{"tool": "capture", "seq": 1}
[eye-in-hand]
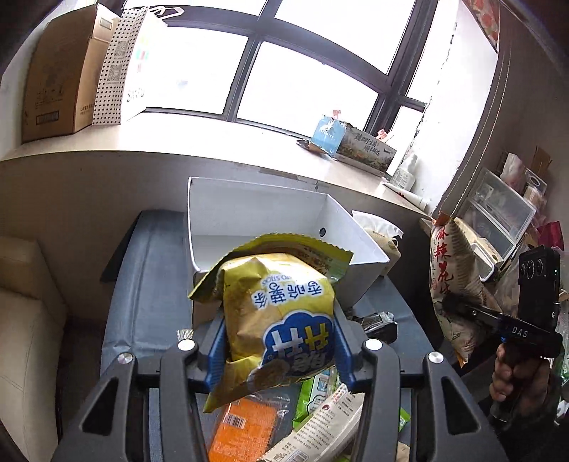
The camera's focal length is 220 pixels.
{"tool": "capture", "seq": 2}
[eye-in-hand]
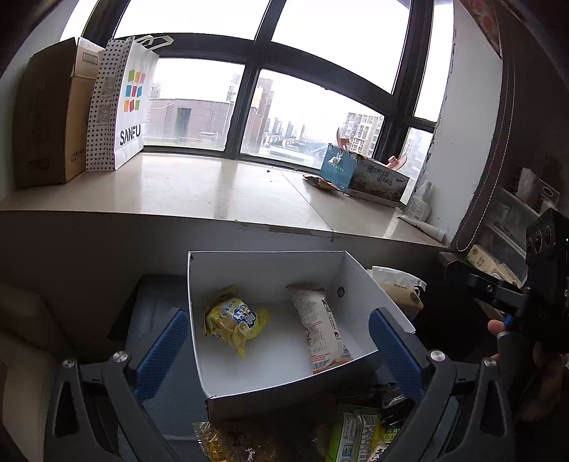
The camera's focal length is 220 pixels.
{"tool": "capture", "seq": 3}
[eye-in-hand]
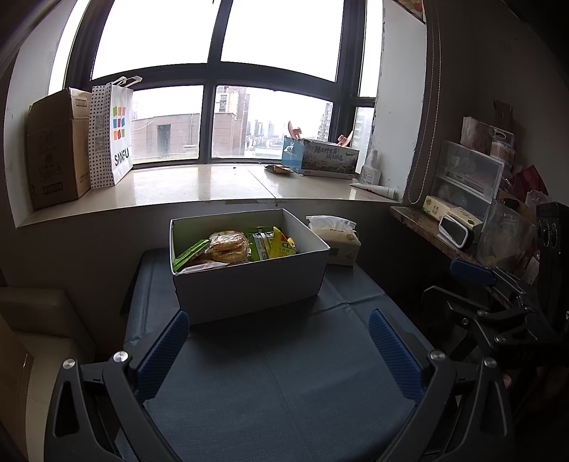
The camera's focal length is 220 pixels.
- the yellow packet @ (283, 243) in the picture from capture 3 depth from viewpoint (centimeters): 45.2
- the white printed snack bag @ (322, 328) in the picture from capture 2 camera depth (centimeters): 32.0
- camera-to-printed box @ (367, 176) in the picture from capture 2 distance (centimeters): 74.2
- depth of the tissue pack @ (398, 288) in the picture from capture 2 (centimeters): 41.1
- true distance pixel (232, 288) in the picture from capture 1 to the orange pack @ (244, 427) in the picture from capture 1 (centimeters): 18.9
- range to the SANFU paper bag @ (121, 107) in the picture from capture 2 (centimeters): 39.4
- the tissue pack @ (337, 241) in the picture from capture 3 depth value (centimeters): 54.9
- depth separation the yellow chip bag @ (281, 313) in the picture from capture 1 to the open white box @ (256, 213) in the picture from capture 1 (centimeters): 32.4
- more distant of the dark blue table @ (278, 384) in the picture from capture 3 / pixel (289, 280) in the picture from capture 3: pixel (289, 280) in the picture from capture 3
